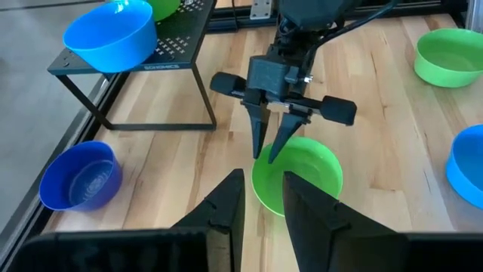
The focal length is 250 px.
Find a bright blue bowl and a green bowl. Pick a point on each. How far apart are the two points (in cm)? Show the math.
Bright blue bowl: pixel (123, 46), depth ≈ 29.1 cm
Green bowl: pixel (306, 158), depth ≈ 36.8 cm
Difference in the image plane ≈ 27.6 cm
Depth difference = 36.8 - 29.1 = 7.7 cm
Distance = √(difference in the image plane² + depth difference²) = √(27.6² + 7.7²) = 28.7 cm
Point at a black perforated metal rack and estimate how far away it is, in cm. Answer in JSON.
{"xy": [182, 29], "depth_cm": 37.0}
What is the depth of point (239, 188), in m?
0.085
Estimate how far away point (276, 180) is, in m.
0.358
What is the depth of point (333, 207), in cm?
7.2
